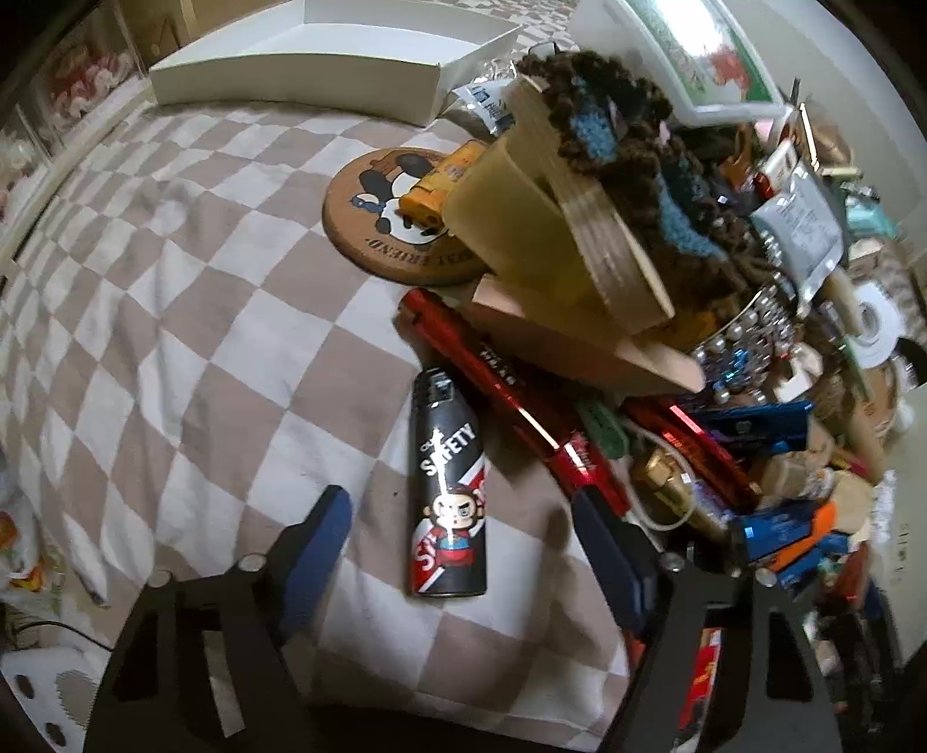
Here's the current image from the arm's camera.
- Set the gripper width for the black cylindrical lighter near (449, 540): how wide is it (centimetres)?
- I'd say 2.2 centimetres.
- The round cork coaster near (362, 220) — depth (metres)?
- Estimated at 0.143 metres.
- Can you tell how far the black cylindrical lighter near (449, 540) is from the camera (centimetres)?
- Around 10.4 centimetres.
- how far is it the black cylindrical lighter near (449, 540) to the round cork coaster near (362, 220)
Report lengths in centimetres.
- Estimated: 13.6 centimetres.
